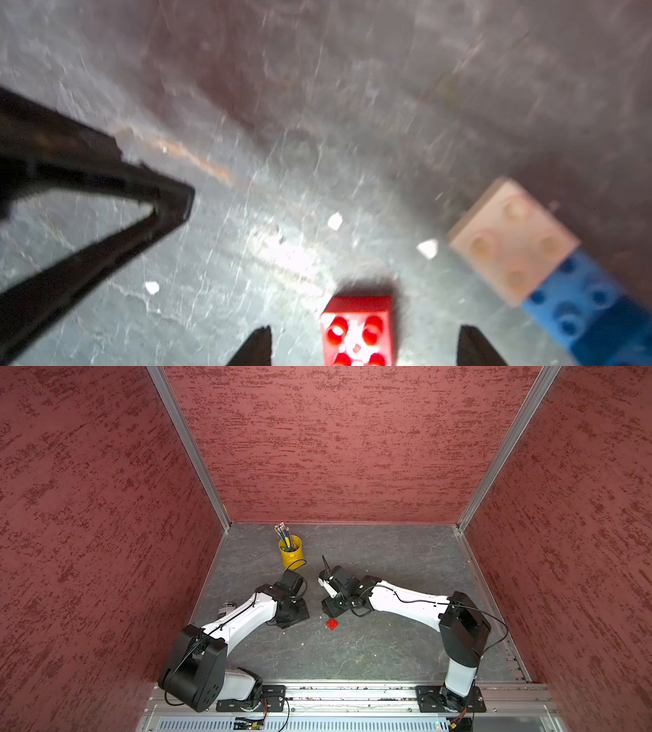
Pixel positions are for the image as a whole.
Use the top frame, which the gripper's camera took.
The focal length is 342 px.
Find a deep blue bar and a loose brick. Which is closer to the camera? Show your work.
Deep blue bar: at (627, 343), depth ≈ 11.9 cm
Loose brick: at (357, 340), depth ≈ 15.5 cm
Comparison: 11.9 < 15.5
Answer: deep blue bar
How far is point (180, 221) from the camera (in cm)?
13.1
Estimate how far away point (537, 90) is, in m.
0.159
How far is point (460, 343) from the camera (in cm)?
9.5
